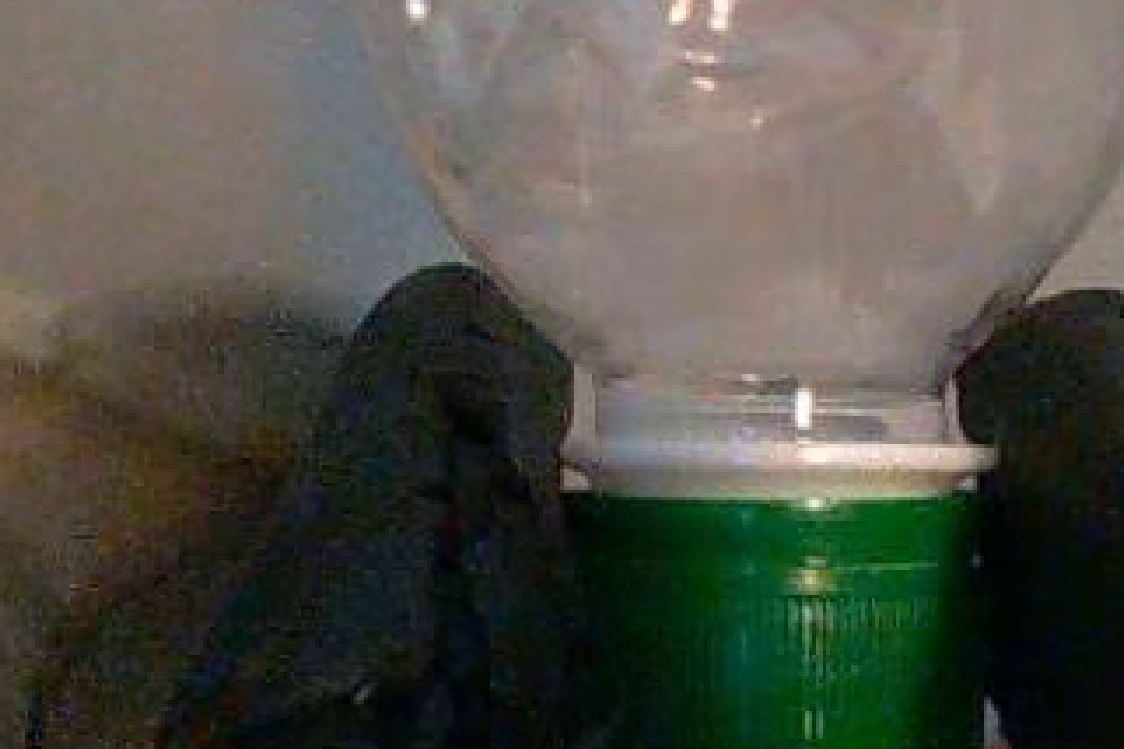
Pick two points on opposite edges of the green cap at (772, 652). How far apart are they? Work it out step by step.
Physical span ~ 2.1 cm
Edges: (604, 652), (975, 652)
Span in pixels = 975 - 604 = 371 px
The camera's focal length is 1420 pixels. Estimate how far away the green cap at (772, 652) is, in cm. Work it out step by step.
Distance from the camera = focal length * physical span / span in pixels = 1420 * 2.1 / 371 = 8.0 cm
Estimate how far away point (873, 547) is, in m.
0.078
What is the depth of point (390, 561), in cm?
6.5
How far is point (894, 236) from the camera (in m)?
0.084
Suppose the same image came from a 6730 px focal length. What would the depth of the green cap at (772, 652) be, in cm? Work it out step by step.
Distance from the camera = focal length * physical span / span in pixels = 6730 * 2.1 / 371 = 38.1 cm
